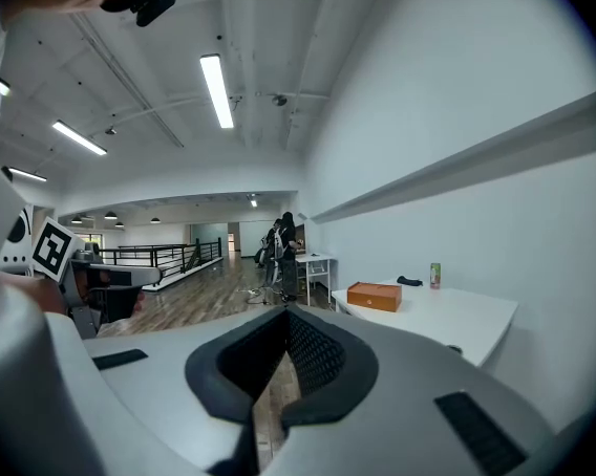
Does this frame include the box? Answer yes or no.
Yes
